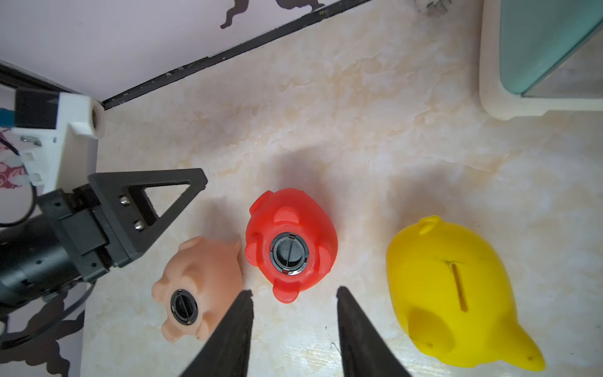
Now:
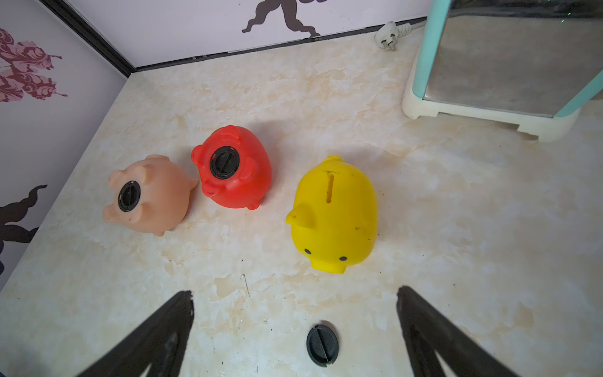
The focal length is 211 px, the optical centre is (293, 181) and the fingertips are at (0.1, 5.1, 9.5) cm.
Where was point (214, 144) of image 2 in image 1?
[268, 231]
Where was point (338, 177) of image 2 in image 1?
[465, 269]
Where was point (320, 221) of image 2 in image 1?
[464, 342]
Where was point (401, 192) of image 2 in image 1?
[502, 219]
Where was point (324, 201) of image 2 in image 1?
[459, 309]
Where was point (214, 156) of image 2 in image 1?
[274, 246]
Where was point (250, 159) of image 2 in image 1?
[323, 250]
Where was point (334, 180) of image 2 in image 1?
[461, 274]
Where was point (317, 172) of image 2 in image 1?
[427, 259]
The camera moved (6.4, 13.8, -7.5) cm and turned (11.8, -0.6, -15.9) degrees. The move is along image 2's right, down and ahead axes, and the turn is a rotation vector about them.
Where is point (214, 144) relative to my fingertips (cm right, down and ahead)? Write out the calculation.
In image 1: (268, 231)
Lens distortion: small
Without the rotation = (268, 231) rotated by (-11.8, 0.6, 15.9) degrees = (249, 270)
Shift in y = 270 - 144 = 126 px
Pixels from centre = 270 - 181 = 89 px
Depth = (focal length * move down - pixels from centre * move ahead) / shift = (211 * 13.8 - 89 * (-7.5)) / 126 = (2911.8 - (-667.5)) / 126 = 3579.3 / 126 = 28.4 cm
Right of the camera ~ -10.6 cm
Down from the camera ~ -4.7 cm
From the fingertips = (right, down, depth) - fingertips = (-10.6, -4.7, 28.4) - (0.1, 5.1, 9.5) = (-10.7, -9.8, 18.9) cm
If I closed now, would that point be between the fingertips? no
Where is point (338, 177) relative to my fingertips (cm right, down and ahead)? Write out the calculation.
In image 1: (465, 269)
Lens distortion: small
Without the rotation = (465, 269) rotated by (-11.8, 0.6, 15.9) degrees = (452, 380)
Shift in y = 380 - 177 = 203 px
Pixels from centre = 380 - 181 = 199 px
Depth = (focal length * move down - pixels from centre * move ahead) / shift = (211 * 13.8 - 199 * (-7.5)) / 203 = (2911.8 - (-1492.5)) / 203 = 4404.3 / 203 = 21.7 cm
Right of the camera = (x - centre x) * depth / focal length = (338 - 293) * 21.7 / 211 = 4.6 cm
Down from the camera = (y - centre y) * depth / focal length = (177 - 181) * 21.7 / 211 = -0.4 cm
From the fingertips = (right, down, depth) - fingertips = (4.6, -0.4, 21.7) - (0.1, 5.1, 9.5) = (4.5, -5.5, 12.2) cm
If I closed now, would that point be between the fingertips? no
